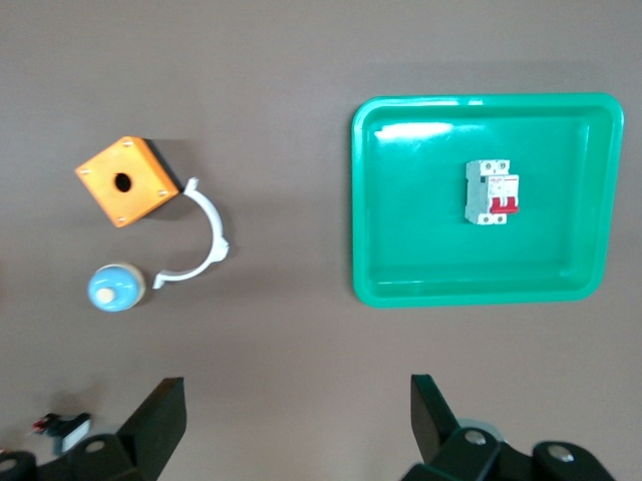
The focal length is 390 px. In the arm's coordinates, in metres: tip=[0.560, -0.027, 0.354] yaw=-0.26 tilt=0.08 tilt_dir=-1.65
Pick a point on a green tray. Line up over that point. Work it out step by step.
Green tray: pixel (419, 255)
Spot straight below the gripper: (308, 235)
Error right in the image ≈ 0.150 m
Error up in the image ≈ -0.030 m
Image right, in the arm's axes = (cos(yaw), sin(yaw)) = (cos(-0.26), sin(-0.26)) = (0.966, -0.257)
Image up, in the arm's axes = (-sin(yaw), cos(yaw)) = (0.257, 0.966)
Move = error right × image right + error up × image up = 0.150 × (0.966, -0.257) + (-0.030) × (0.257, 0.966) = (0.137, -0.068) m
Target = tip + move = (0.560, -0.027) + (0.137, -0.068) = (0.697, -0.095) m
Distance to move = √(0.137² + (-0.068)²) = 0.153 m
Lined up before moving (within 0.02 m)? 0.153 ≥ 0.02, so no
